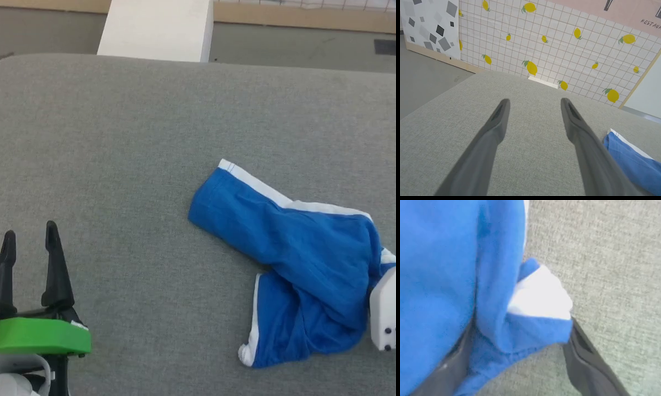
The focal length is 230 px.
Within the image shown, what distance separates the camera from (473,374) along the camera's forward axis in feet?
0.297

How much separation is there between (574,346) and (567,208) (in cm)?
6.7

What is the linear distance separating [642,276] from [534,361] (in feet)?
0.206

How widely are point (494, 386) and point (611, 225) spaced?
0.092m

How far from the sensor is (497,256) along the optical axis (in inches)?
3.04

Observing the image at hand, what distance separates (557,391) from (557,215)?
81 mm

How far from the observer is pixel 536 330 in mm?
82

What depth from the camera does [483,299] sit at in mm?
79

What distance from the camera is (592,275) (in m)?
0.108

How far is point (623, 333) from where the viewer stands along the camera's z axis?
104 mm

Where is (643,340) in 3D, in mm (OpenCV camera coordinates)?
(49, 18, 104)

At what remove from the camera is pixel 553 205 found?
11.4cm

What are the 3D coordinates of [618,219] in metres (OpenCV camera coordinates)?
(0.042, -0.038, 0.114)

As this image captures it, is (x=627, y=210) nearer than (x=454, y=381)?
No

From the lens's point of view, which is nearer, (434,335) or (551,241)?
(434,335)

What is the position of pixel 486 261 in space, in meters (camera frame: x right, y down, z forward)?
(-0.015, -0.013, 0.079)

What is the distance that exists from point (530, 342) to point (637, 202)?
88mm

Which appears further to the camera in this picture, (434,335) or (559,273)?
(559,273)

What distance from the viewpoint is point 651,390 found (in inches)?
3.95

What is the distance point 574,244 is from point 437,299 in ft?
0.224

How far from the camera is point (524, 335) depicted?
84mm
